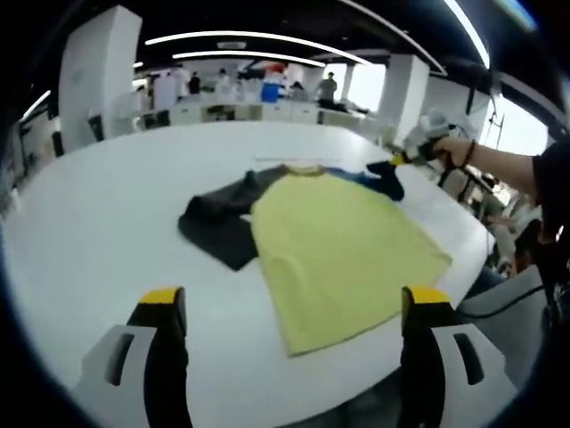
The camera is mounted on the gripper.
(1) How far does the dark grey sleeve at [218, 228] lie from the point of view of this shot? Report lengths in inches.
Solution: Depth: 11.5 in.
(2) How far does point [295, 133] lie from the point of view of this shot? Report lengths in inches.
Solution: Depth: 34.6 in.
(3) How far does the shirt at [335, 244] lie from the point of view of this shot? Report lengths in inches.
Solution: Depth: 12.0 in.
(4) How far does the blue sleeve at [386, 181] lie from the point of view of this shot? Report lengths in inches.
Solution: Depth: 18.5 in.
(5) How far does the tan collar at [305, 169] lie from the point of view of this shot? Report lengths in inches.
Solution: Depth: 20.5 in.
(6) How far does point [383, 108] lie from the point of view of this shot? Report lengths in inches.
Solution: Depth: 145.6 in.
